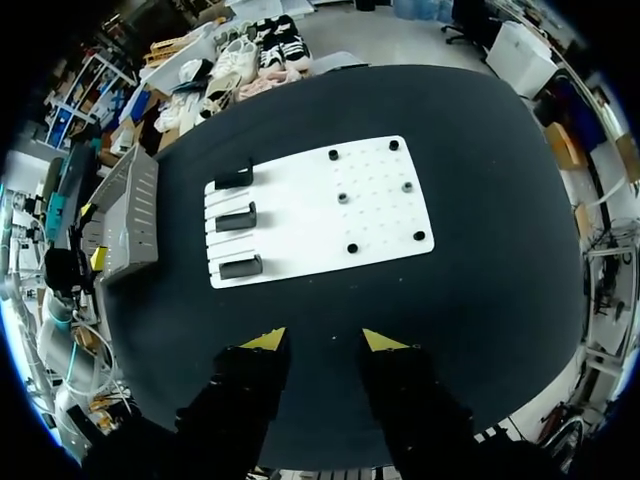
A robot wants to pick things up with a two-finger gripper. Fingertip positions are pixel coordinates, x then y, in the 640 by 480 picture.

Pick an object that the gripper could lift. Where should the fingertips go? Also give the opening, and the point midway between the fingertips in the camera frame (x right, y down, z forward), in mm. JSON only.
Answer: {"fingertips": [[241, 207], [245, 238]], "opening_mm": 43, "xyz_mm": [-106, -37, 258]}

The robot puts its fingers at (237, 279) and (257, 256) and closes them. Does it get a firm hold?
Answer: No

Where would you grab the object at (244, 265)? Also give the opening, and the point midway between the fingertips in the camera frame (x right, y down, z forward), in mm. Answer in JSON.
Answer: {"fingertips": [[244, 252], [249, 284]], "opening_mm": 42, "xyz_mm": [-98, 22, 254]}

